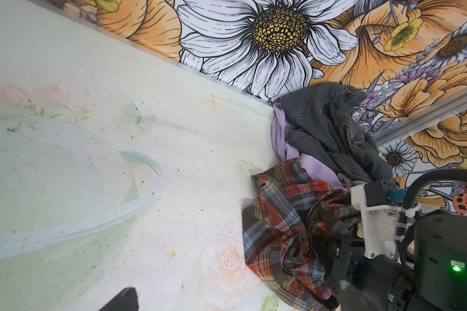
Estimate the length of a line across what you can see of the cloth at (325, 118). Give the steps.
Actual span: about 21.4 cm
Edge pixels: (314, 85), (346, 176)
Apparent span = sqrt((346 - 314)^2 + (176 - 85)^2) = 96 px
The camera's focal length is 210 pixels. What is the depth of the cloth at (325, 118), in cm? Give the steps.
Depth = focal length * actual span / apparent span = 210 * 21.4 / 96 = 46.8 cm
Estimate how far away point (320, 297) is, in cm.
32.8
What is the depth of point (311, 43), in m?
0.415
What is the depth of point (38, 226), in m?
0.208
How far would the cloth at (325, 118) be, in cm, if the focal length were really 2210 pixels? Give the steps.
Depth = focal length * actual span / apparent span = 2210 * 21.4 / 96 = 492.6 cm
